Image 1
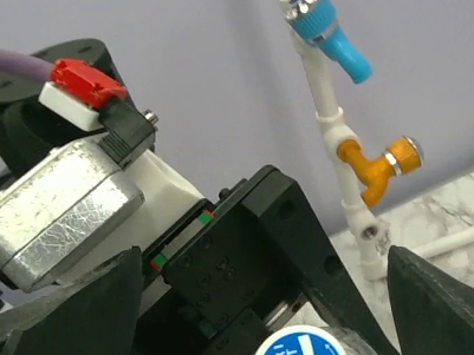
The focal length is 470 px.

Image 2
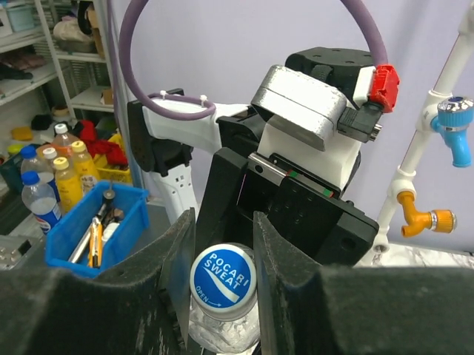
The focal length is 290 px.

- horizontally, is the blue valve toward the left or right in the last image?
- right
